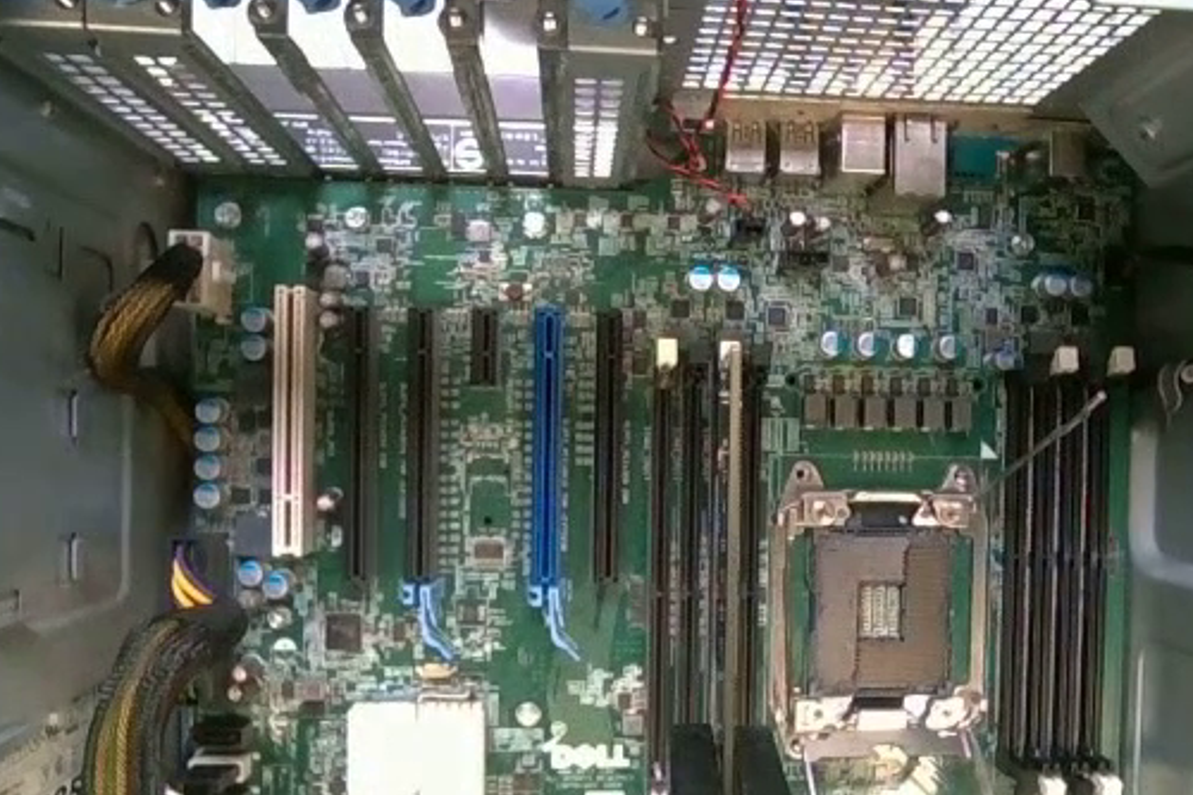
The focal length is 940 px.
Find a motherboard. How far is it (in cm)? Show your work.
Position in the image: (573, 473)
Endpoints: (224, 551), (1124, 493)
Size in pixels = √((1124 - 224)² + (551 - 493)²) = 902 px
True size ≈ 31.1 cm
Distance = focal length · true size / size in pixels = 940 · 31.1 / 902 = 32.4 cm
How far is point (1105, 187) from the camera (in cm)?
33.3
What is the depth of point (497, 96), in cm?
24.2
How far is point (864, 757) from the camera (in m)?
0.326
